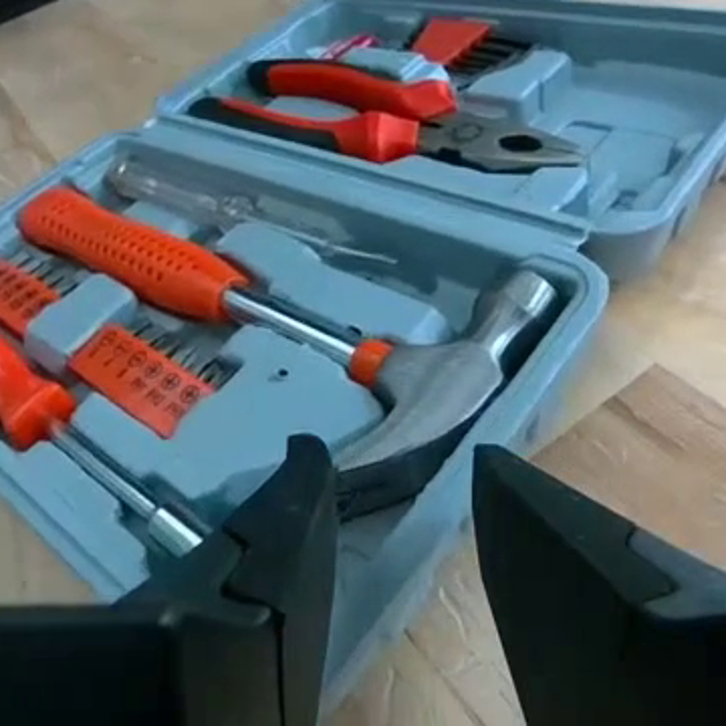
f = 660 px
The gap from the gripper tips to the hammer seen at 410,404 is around 0.027 m.
